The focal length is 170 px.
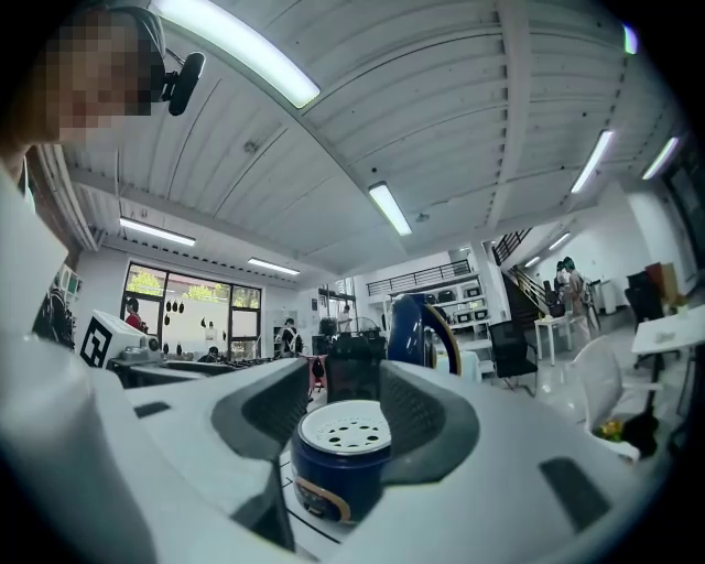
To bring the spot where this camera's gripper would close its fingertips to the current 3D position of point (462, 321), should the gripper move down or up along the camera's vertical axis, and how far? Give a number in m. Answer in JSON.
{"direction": "down", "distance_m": 0.656}

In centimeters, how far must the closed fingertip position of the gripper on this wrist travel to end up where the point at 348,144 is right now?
190.2

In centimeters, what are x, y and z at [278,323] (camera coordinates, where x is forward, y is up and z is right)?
(463.8, -124.0, -192.8)

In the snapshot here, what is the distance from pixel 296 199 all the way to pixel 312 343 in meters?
4.702

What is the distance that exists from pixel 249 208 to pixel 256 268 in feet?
7.569

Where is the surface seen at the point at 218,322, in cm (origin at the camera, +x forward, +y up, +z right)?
(364.2, -105.8, -321.9)

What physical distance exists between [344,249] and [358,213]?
1.155 meters

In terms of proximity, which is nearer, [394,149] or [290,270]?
[394,149]

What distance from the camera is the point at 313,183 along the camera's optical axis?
181.0 cm

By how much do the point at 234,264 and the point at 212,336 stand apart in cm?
188.3

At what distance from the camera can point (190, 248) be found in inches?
105.39

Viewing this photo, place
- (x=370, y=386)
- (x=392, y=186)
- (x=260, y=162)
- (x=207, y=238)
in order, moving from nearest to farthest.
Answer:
(x=370, y=386) < (x=260, y=162) < (x=392, y=186) < (x=207, y=238)

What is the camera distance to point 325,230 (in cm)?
277.8

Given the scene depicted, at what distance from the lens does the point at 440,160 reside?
1527 mm

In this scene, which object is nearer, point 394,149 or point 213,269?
point 394,149

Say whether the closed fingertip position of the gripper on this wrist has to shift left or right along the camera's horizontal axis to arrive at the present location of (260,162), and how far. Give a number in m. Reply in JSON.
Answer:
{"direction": "left", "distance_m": 0.868}

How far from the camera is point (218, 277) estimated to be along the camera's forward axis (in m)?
3.674

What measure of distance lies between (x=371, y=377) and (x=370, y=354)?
0.177 meters

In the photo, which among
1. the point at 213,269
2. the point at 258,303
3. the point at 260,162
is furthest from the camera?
the point at 258,303

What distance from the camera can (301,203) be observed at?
6.896 feet

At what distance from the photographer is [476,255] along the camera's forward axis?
9.304ft

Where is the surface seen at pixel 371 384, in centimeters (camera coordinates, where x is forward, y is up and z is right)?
(112.8, -78.3, 21.1)

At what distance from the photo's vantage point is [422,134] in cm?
125.1

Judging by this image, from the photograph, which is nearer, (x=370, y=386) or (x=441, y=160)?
(x=370, y=386)

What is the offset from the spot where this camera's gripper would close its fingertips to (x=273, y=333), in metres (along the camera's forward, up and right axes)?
(4.352, -1.440, -1.997)

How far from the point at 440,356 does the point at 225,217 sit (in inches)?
147.11

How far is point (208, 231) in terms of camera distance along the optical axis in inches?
85.24
